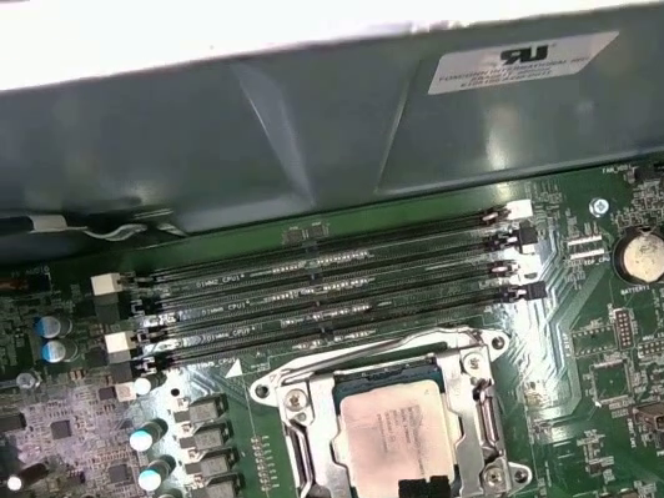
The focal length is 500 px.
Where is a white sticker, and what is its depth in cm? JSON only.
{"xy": [501, 65], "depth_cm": 8.4}
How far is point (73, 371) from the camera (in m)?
0.181
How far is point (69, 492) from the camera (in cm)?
18.3
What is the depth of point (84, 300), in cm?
18.2
